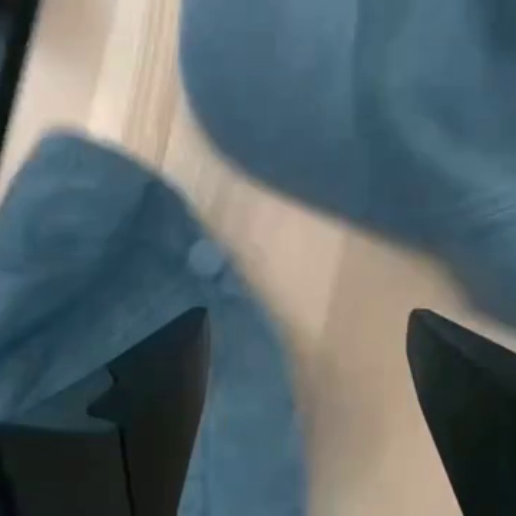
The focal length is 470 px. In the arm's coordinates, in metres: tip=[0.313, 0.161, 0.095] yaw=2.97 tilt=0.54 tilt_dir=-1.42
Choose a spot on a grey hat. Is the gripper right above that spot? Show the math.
Grey hat: pixel (475, 122)
Where the gripper would land: (336, 334)
Gap right in the image ≈ 0.057 m
Gap up in the image ≈ 0.082 m
Image right, in the arm's axes = (cos(yaw), sin(yaw)) = (cos(2.97), sin(2.97)) = (-0.985, 0.171)
Image up, in the arm's axes = (-sin(yaw), cos(yaw)) = (-0.171, -0.985)
Move = gap right · image right + gap up · image up = 0.057 · (-0.985, 0.171) + 0.082 · (-0.171, -0.985) = (-0.070, -0.071) m
New position = tip + move = (0.313, 0.161) + (-0.070, -0.071) = (0.243, 0.090) m
Length of the move = √((-0.070)² + (-0.071)²) = 0.100 m
Lined up (within 0.02 m)? 0.100 ≥ 0.02, so no
